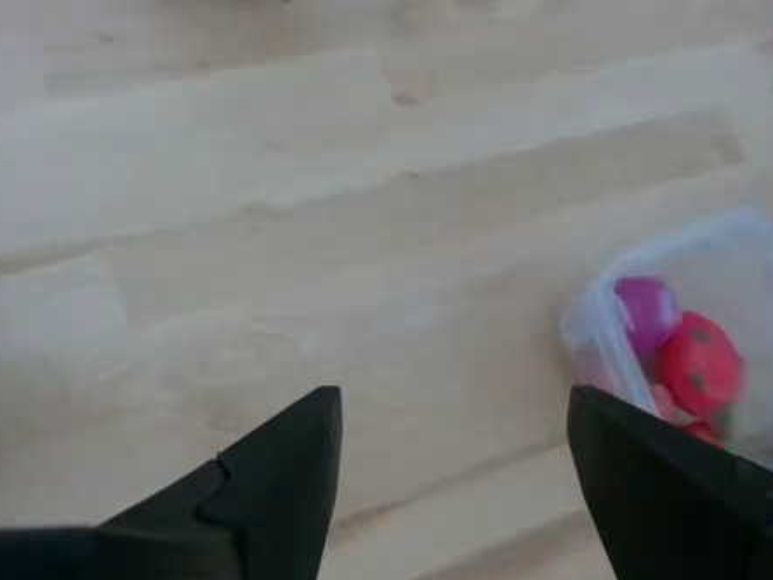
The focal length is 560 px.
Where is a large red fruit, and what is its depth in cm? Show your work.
Pixel: (700, 358)
Opposite edges: (665, 343), (740, 393)
Apparent size = sqrt((740 - 665)**2 + (393 - 343)**2) = 90 px
True size ~ 5.2 cm
Depth = focal length * true size / apparent size = 560 * 5.2 / 90 = 32.4 cm
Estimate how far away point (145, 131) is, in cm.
33.0
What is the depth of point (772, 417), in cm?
39.4
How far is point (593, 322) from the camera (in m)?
0.293
